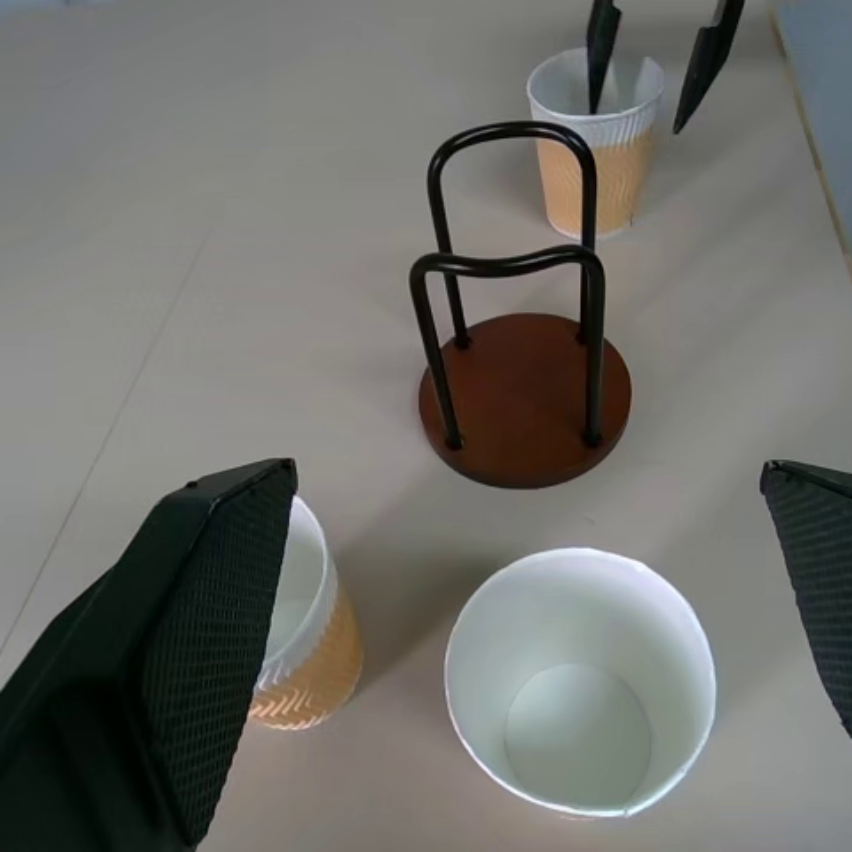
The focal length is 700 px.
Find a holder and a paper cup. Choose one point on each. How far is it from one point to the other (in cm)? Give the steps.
Holder: at (542, 382), depth: about 35.0 cm
Paper cup: at (581, 682), depth: about 26.7 cm
Difference across the image: about 12.1 cm
Depth difference = 35.0 - 26.7 = 8.3 cm
Total distance = sqrt(difference across the image^2 + depth difference^2) = sqrt(12.1^2 + 8.3^2) = 14.7 cm
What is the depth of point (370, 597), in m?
0.305
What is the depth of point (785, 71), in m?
0.489
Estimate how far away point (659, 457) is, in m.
0.326
